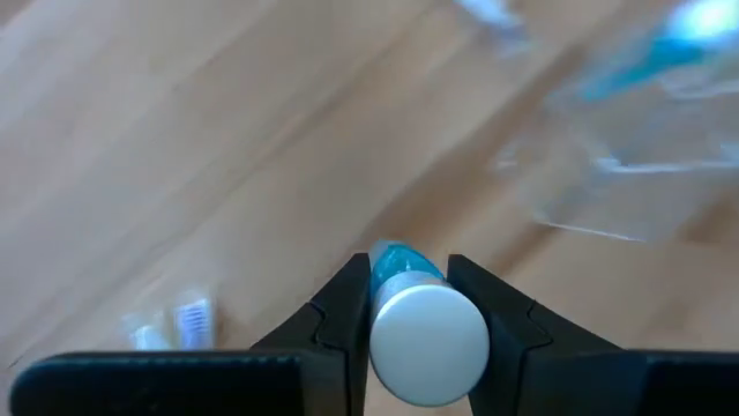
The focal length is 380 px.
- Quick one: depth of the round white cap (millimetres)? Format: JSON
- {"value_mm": 68}
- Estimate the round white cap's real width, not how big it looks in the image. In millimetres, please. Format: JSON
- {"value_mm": 22}
